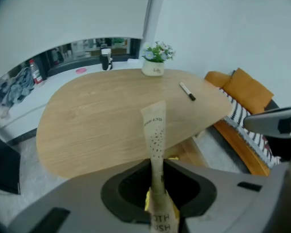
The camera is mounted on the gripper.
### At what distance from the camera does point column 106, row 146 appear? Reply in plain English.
182 mm or so.

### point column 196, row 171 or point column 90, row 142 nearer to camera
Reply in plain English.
Point column 196, row 171, by the look of it.

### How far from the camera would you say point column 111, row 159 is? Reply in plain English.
Depth: 166 mm.

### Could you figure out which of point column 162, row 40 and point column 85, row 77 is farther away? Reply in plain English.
It would be point column 162, row 40.

